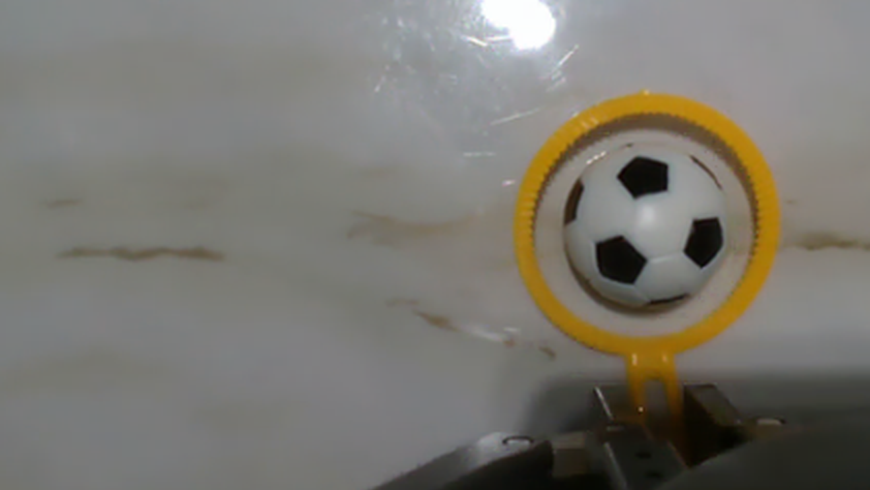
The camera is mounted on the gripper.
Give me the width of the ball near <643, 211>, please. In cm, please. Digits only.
3.2
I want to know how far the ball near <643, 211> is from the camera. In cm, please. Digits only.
18.5
